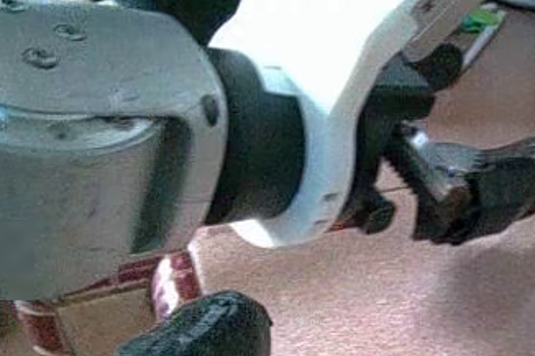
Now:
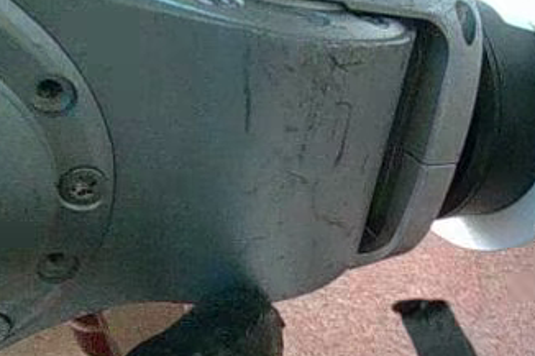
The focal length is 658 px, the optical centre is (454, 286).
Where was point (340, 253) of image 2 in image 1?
moved
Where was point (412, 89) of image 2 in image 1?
moved
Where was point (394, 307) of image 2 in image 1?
out of view
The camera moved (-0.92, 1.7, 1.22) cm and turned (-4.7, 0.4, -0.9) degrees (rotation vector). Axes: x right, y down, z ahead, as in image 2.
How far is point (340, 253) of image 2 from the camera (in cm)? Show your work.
Match in image 1: it moved, so can't triangulate
Depth ≈ 11.0 cm
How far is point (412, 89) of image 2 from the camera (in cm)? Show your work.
Match in image 1: it moved, so can't triangulate
Depth ≈ 10.2 cm
